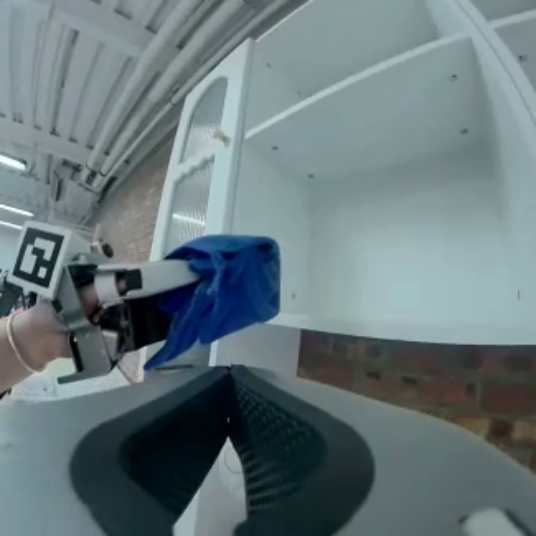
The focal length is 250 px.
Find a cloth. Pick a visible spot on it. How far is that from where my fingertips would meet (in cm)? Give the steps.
Where the fingertips would meet: pixel (218, 366), depth ≈ 10.7 cm
Cloth: pixel (235, 296), depth ≈ 22.2 cm
Forward = object depth - fingertip depth = 22.2 - 10.7 = 11.5 cm
Right of the fingertips ≈ 0.8 cm
Down from the fingertips ≈ -1.1 cm
Straight-line distance = √(forward² + right² + down²) = √(11.5² + 0.8² + (-1.1)²) = 11.6 cm
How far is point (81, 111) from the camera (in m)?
2.127
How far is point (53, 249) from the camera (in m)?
0.197
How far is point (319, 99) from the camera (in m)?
0.330
